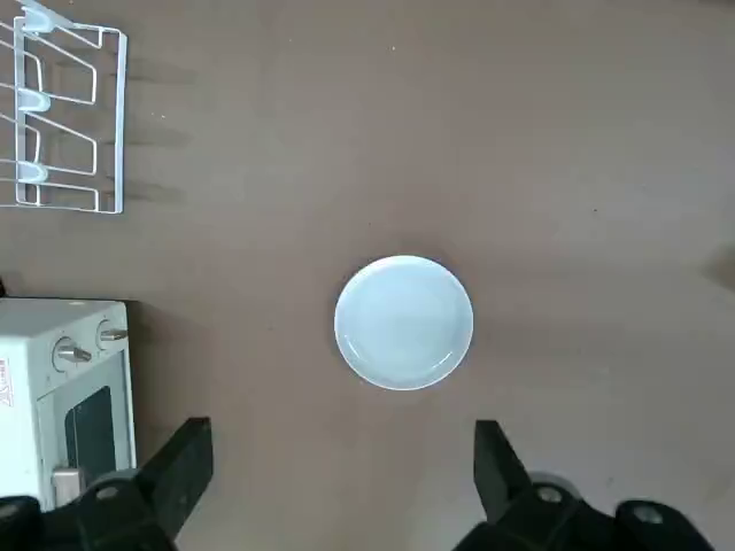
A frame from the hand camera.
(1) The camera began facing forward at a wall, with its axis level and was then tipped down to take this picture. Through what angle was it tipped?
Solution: 82°.
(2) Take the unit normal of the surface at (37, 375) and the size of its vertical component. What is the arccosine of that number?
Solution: 87°.
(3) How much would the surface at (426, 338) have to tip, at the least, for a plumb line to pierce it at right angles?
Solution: 1°.
